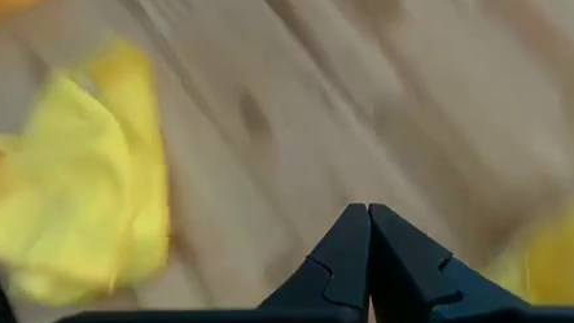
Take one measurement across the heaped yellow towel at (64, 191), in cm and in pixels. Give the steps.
Real size ≈ 17.3 cm
Opposite edges: (50, 84), (80, 300)
Size in pixels = √((80 − 50)² + (300 − 84)²) = 218 px
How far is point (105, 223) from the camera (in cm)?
29.4
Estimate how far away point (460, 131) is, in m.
0.317
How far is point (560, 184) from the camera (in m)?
0.301
